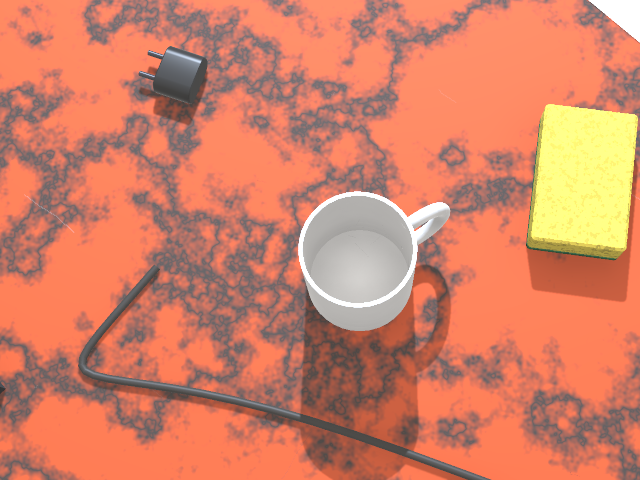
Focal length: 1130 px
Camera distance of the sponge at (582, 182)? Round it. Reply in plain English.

Looks like 85 centimeters.

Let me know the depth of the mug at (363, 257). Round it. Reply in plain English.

About 88 centimeters from the camera.

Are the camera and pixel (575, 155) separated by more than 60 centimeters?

yes

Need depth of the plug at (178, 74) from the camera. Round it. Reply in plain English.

It's about 90 centimeters away.

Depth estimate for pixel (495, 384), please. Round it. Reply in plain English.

It's about 85 centimeters away.

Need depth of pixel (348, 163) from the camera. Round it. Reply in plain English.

Pixel (348, 163) sits about 90 centimeters away.

